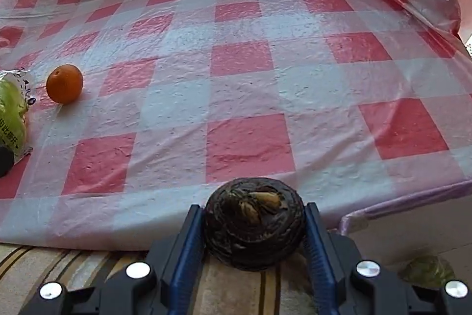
Prompt: Does the dark wrinkled fruit at 254,218 exceed the width that fits between gripper fingers opened to 2 centimetres? (Y/N)
Response: Y

Prompt: To be placed on the red-and-white checked cloth at 270,29, does the dark wrinkled fruit at 254,218 have to go down or up in the frame?
Response: up

Prompt: For the dark wrinkled fruit at 254,218, the stationary target, which direction must the small orange at 63,82 be moved horizontally in the image?
Response: right

Prompt: To get to the small orange at 63,82, must the red-and-white checked cloth at 270,29 move right or left in the picture?
Response: left

